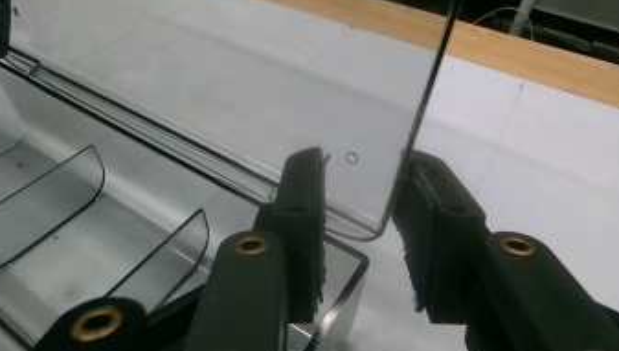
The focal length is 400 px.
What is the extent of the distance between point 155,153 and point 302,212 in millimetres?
85

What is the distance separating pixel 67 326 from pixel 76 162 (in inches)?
4.78

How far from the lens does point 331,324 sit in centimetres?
9.0

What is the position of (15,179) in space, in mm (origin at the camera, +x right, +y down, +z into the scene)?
(-130, 2, 182)

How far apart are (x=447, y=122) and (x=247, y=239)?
0.168 metres

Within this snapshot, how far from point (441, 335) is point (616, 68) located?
0.895 feet

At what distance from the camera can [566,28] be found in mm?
1329

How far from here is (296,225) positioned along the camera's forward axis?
73 mm

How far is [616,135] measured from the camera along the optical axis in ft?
0.670

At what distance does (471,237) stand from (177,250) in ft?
0.326

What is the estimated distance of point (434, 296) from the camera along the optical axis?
76 millimetres

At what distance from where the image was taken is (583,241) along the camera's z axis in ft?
0.521

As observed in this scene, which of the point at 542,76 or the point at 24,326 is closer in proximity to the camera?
the point at 24,326

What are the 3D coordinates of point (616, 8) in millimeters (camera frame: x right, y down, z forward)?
(958, -523, 1187)

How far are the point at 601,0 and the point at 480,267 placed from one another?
1540 mm

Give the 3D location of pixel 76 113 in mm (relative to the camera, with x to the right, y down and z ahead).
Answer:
(-87, -23, 153)

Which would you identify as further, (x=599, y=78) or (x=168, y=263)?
(x=599, y=78)

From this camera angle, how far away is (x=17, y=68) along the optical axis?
164 millimetres

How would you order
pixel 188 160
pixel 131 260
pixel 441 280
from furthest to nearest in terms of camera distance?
pixel 131 260, pixel 188 160, pixel 441 280

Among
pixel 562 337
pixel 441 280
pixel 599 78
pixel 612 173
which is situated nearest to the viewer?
pixel 562 337

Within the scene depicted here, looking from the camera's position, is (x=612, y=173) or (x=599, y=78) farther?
(x=599, y=78)

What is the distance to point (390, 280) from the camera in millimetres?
148

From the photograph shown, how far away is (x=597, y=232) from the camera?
162 mm
